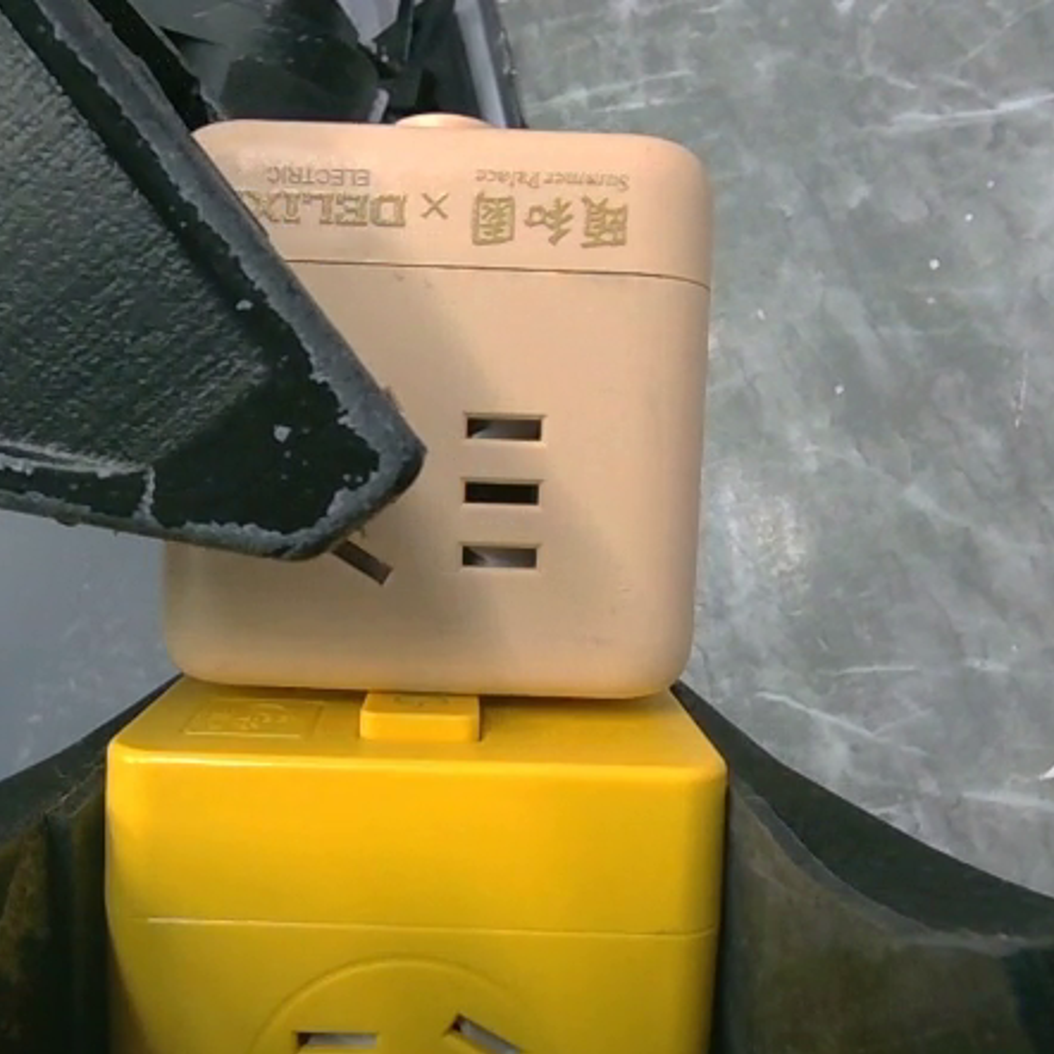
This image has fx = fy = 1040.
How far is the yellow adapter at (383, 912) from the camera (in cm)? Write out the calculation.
Physical size ≈ 5.6 cm
Opposite edges: (108, 912), (716, 912)
Apparent size = 716 - 108 = 608 px
Depth = focal length * physical size / apparent size = 1040 * 5.6 / 608 = 9.6 cm
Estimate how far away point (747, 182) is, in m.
0.34
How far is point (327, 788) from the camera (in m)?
0.09
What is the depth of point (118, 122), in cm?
6.8
